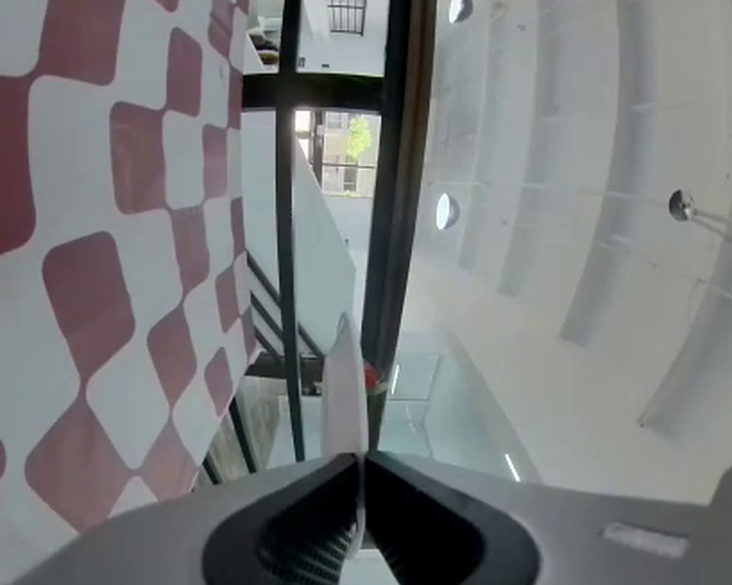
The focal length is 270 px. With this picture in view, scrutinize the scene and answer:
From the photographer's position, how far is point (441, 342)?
148.92 inches

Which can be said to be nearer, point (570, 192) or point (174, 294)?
point (174, 294)

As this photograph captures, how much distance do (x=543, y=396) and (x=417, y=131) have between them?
2.785 metres

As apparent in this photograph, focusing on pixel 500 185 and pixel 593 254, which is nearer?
pixel 593 254

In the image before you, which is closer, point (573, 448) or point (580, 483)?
point (580, 483)

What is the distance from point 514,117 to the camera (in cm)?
398.6

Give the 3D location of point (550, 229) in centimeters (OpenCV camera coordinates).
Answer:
(268.9, -96.9, 359.1)

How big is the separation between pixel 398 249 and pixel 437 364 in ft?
12.853

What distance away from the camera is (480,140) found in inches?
194.24

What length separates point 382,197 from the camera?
49.3 centimetres

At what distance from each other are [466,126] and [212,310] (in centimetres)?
643.7

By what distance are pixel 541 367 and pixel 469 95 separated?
5.420m

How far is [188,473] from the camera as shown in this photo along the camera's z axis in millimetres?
235

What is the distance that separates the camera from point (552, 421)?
2002mm

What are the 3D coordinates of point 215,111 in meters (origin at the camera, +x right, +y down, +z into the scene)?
(-0.187, -0.238, 0.292)

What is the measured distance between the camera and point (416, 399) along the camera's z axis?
4.388 meters

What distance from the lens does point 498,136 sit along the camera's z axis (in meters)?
4.444
